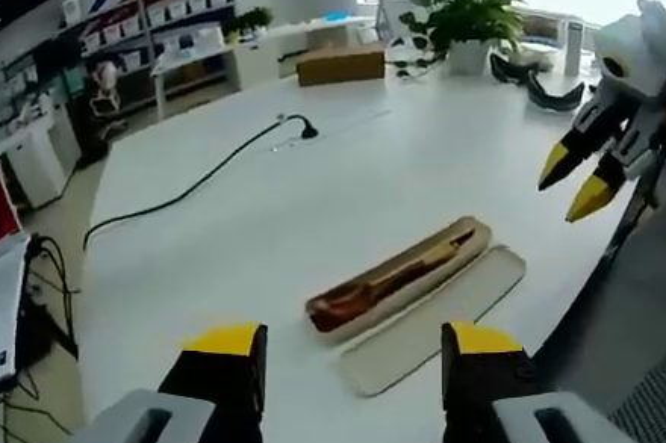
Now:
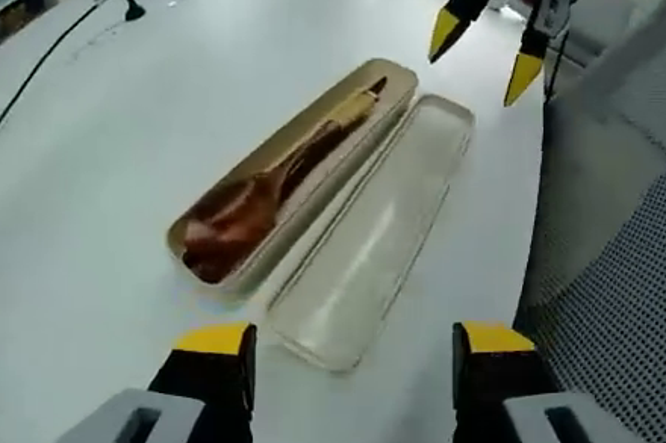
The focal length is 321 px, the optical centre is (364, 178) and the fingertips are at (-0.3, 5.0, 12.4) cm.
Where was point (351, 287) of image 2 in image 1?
[400, 351]
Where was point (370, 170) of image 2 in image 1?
[439, 292]
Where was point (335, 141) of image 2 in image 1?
[421, 272]
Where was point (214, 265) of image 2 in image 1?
[325, 324]
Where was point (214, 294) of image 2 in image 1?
[320, 338]
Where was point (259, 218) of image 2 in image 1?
[357, 307]
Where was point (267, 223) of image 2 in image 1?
[361, 310]
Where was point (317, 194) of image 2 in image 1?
[401, 299]
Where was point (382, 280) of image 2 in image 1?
[422, 349]
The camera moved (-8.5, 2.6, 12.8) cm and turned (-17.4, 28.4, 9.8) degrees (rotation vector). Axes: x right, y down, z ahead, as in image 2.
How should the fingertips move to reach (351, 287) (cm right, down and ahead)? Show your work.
Same point in image 1: (400, 351)
Lens distortion: too large to triangulate
Depth ≈ 16.9 cm
Right of the camera ≈ -0.7 cm
Down from the camera ≈ 6.0 cm
From the fingertips = (right, down, depth) - fingertips = (-0.7, 6.0, 16.9) - (-0.3, 5.0, 12.4) = (-0.4, 1.0, 4.5) cm
Between the fingers? no
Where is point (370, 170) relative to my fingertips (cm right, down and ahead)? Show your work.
Same point in image 1: (439, 292)
Lens distortion: too large to triangulate
Depth ≈ 22.4 cm
Right of the camera = (x - centre x) × depth / focal length = (370 - 364) × 22.4 / 321 = 0.4 cm
Down from the camera = (y - centre y) × depth / focal length = (170 - 178) × 22.4 / 321 = -0.6 cm
From the fingertips = (right, down, depth) - fingertips = (0.4, -0.6, 22.4) - (-0.3, 5.0, 12.4) = (0.7, -5.6, 10.0) cm
Between the fingers? no
